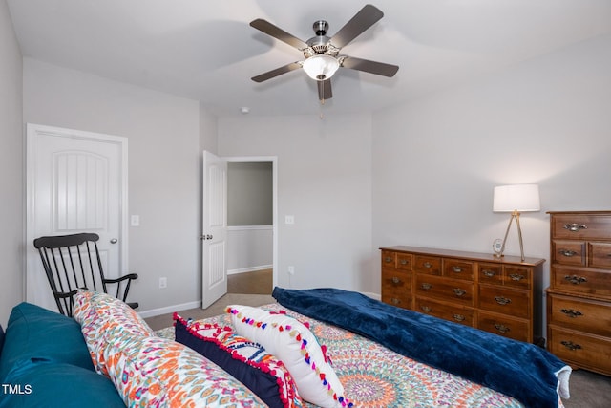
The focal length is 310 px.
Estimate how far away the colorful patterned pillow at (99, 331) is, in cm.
99.4
